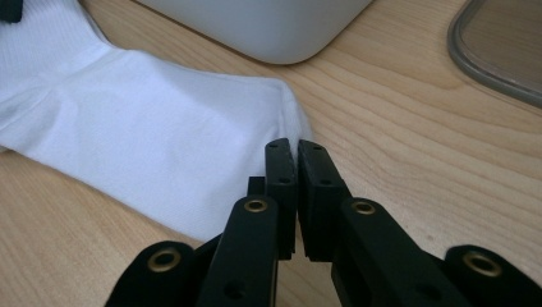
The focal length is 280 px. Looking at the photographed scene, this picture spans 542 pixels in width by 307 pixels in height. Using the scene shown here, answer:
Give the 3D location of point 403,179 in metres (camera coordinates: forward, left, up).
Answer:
(0.125, -0.060, -0.012)

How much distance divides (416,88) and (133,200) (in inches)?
5.92

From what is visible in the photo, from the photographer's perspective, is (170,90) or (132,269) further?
(170,90)

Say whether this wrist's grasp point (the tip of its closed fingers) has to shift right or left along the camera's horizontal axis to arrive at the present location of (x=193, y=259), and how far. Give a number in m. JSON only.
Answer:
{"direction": "left", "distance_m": 0.025}

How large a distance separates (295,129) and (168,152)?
0.059m

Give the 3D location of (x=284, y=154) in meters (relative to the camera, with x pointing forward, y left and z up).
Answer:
(0.093, -0.005, 0.000)

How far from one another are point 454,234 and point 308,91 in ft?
0.316

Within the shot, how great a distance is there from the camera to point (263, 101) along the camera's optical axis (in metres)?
0.136

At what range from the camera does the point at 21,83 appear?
175mm

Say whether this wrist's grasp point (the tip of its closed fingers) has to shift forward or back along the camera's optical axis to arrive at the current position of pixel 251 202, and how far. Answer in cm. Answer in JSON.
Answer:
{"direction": "back", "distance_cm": 4.1}

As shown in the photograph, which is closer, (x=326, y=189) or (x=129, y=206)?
(x=326, y=189)

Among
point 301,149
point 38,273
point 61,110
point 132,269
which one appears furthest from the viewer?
point 61,110

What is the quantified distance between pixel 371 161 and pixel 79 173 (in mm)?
139

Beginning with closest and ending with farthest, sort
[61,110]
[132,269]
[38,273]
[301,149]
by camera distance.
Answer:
[132,269] < [301,149] < [38,273] < [61,110]

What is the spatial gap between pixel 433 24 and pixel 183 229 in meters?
0.185

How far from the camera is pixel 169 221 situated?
4.22 inches

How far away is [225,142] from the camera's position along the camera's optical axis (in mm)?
122

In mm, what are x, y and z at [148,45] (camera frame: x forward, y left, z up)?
(191, 84, 74)

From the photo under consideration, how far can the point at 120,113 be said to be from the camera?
0.149 meters

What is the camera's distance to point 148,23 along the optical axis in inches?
7.99

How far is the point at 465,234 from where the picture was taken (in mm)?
111

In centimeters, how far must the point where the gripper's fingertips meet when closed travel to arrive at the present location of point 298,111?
2.8

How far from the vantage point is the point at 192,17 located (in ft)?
0.574

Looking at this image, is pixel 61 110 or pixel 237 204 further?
pixel 61 110

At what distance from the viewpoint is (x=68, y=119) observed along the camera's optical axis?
0.503 feet

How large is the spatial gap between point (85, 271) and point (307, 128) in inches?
4.53

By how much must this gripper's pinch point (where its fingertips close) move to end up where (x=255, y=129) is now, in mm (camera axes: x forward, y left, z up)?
(11, 16, 17)
